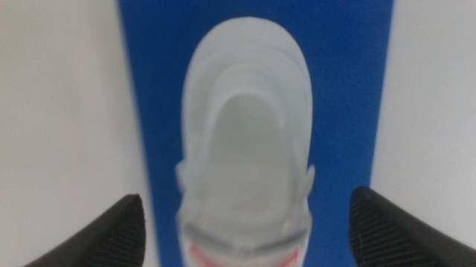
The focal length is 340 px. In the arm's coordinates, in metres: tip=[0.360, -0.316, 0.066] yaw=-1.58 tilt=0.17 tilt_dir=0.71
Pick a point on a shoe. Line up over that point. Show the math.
Shoe: at (245, 133)
Where the gripper would land: (259, 165)
Gap right in the image ≈ -0.006 m
Gap up in the image ≈ 0.017 m
Image right, in the arm's axes = (cos(yaw), sin(yaw)) = (cos(-1.58), sin(-1.58)) = (-0.009, -1.000)
Image up, in the arm's axes = (-sin(yaw), cos(yaw)) = (1.000, -0.009)
Move = gap right × image right + gap up × image up = -0.006 × (-0.009, -1.000) + 0.017 × (1.000, -0.009) = (0.017, 0.006) m
New position = tip + move = (0.360, -0.316) + (0.017, 0.006) = (0.377, -0.310) m
Length of the move = √(0.017² + 0.006²) = 0.018 m
Lined up to begin with (within 0.02 m)? 0.018 < 0.02, so yes
